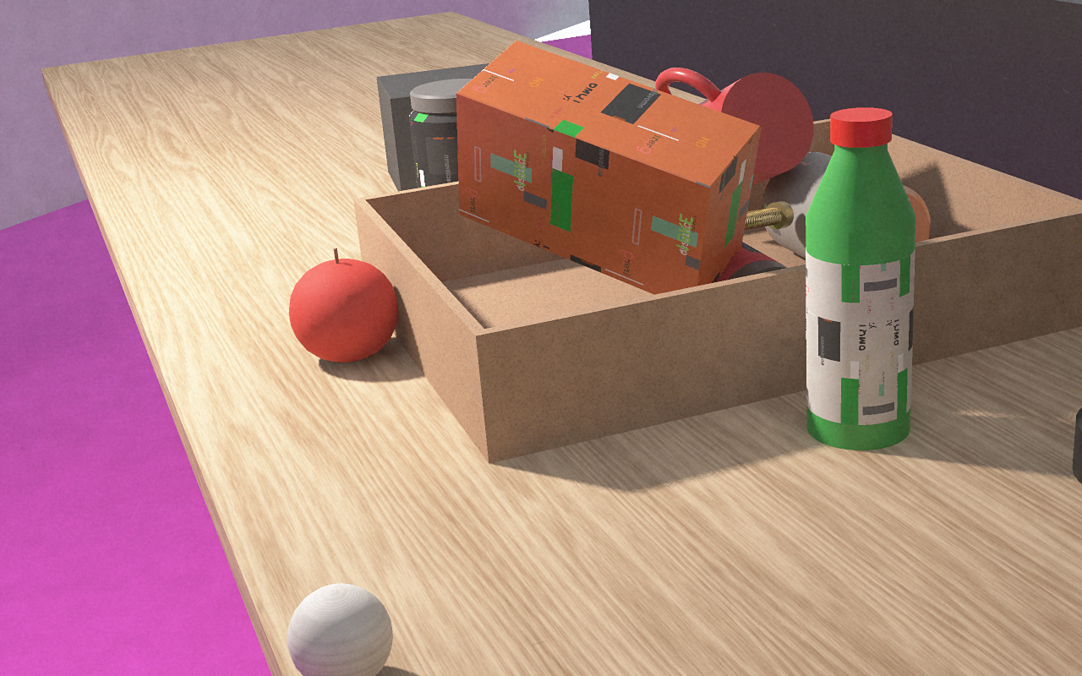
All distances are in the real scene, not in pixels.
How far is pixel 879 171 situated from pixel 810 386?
0.406ft

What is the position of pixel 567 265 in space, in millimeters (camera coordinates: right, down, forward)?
(20, -54, 1024)

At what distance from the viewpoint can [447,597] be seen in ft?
2.03

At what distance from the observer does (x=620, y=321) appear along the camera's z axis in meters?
0.74

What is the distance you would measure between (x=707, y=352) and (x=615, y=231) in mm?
97

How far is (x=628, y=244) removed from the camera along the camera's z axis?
31.80 inches

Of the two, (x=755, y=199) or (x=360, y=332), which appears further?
(x=755, y=199)

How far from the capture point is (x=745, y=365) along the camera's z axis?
30.47 inches

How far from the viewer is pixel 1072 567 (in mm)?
602

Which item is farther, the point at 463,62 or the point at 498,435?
the point at 463,62

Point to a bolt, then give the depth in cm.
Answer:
[771, 216], 92.0 cm

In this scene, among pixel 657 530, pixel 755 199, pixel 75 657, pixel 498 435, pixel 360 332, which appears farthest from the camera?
pixel 75 657

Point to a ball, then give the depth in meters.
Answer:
[340, 633], 0.538 meters

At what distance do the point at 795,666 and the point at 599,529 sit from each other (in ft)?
0.46

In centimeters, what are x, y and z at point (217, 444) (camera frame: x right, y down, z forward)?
(-18.7, 6.1, 78.9)

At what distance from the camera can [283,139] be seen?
59.31 inches

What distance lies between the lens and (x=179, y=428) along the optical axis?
856 millimetres

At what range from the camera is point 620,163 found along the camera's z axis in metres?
0.77

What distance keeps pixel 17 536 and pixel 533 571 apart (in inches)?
62.34
